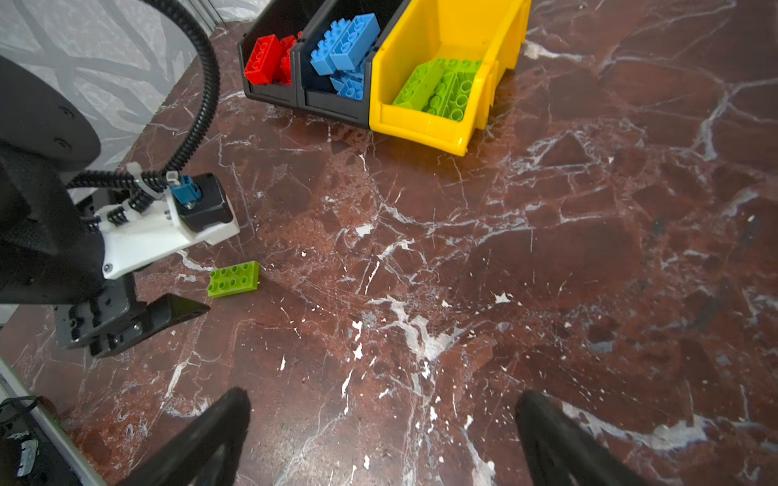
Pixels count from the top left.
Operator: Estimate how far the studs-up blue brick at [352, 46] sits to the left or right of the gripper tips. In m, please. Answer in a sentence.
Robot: The off-center distance of the studs-up blue brick at [352, 46] from the gripper centerline is 0.035 m to the left.
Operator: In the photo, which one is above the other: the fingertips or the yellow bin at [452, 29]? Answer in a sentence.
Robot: The yellow bin at [452, 29] appears above the fingertips in the photo.
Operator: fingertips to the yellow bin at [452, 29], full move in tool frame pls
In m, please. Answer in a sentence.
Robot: In the tool frame, the yellow bin at [452, 29] is offset from the fingertips by 0.085 m to the right, 0.158 m up and 0.345 m forward.
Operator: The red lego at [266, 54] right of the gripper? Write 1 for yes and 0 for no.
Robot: 0
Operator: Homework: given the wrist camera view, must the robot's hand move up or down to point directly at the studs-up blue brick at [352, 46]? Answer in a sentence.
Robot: In the wrist camera frame, the gripper points at the studs-up blue brick at [352, 46] by going up.
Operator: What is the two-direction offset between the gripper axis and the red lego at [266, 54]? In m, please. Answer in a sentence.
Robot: To center the red lego at [266, 54] on the tool axis, the gripper moves 0.163 m to the left and 0.138 m up.
